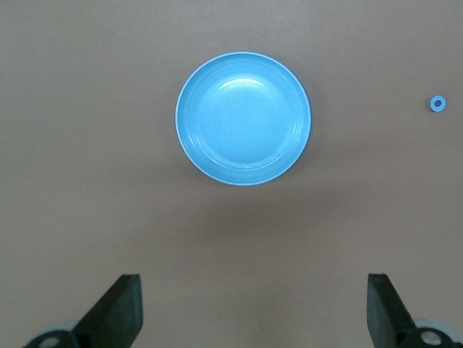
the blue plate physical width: 19.8cm.
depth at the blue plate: 57.6cm.
